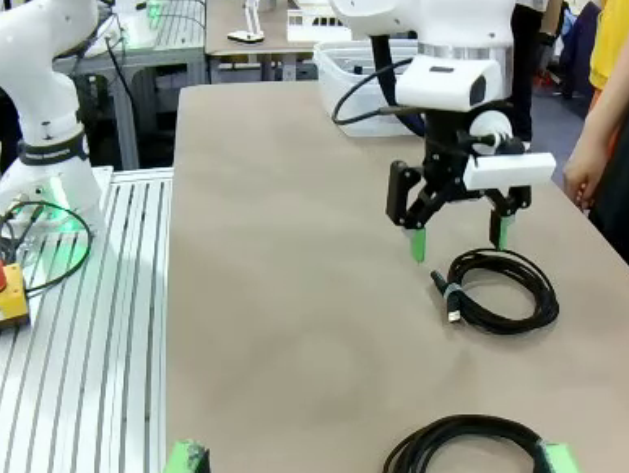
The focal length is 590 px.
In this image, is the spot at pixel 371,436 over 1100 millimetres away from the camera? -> No
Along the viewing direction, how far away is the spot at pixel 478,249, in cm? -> 70 centimetres
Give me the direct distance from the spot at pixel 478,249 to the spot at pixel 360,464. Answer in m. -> 0.34 metres
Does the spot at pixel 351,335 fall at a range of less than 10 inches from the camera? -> No
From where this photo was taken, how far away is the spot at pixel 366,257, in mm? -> 710 millimetres
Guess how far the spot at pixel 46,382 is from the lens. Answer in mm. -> 717 millimetres
